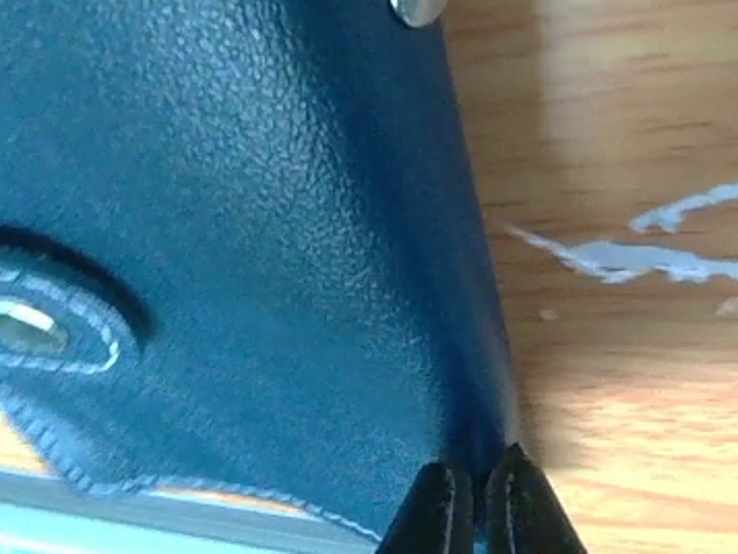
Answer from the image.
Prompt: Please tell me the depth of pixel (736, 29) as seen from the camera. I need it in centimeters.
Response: 5.9 cm.

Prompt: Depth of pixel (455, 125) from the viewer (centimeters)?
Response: The depth is 6.8 cm.

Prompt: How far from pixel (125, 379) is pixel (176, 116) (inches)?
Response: About 1.8 in apart.

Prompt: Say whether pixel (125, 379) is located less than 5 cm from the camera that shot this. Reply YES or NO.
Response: NO

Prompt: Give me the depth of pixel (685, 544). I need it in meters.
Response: About 0.123 m from the camera.

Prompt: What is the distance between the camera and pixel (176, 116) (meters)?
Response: About 0.062 m.

